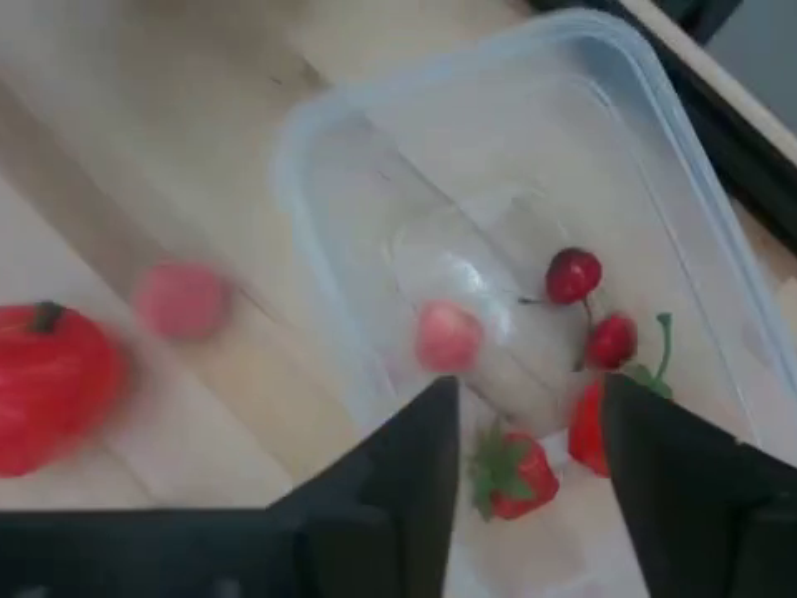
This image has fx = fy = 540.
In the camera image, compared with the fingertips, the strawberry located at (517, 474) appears lower.
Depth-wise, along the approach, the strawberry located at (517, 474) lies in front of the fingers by 2.9 inches.
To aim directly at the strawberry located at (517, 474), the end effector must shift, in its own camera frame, down.
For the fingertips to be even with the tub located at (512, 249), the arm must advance 5.4 inches.
